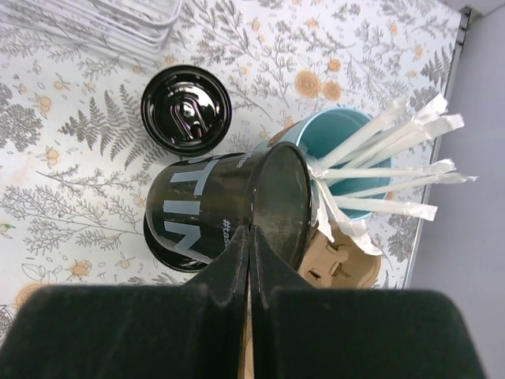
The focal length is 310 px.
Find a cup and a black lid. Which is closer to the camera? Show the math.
Cup: pixel (200, 199), depth ≈ 16.9 cm
Black lid: pixel (186, 104), depth ≈ 32.2 cm
Compare the depths: 16.9 < 32.2
Closer: cup
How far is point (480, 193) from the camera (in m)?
0.460
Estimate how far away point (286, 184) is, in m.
0.193
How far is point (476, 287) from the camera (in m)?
0.429
